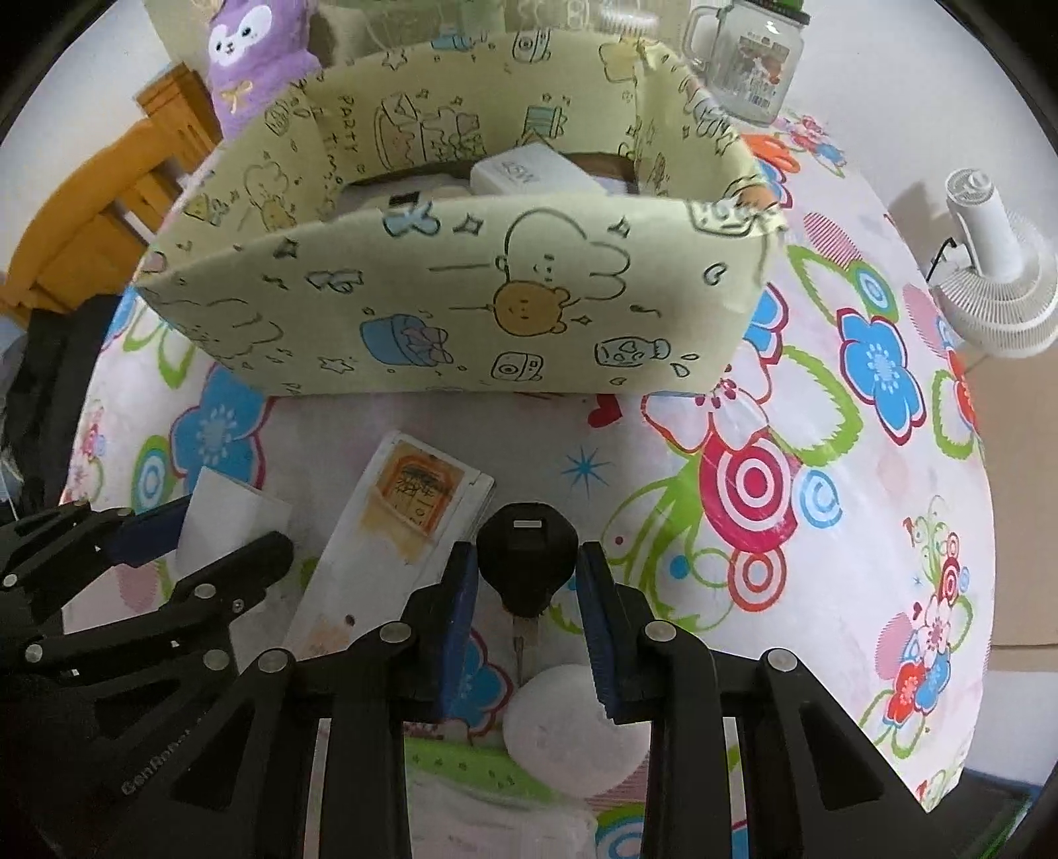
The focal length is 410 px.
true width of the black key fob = 1.3 in
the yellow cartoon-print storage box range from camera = 4.2 in
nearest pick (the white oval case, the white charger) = The white oval case
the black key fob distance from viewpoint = 4.6 in
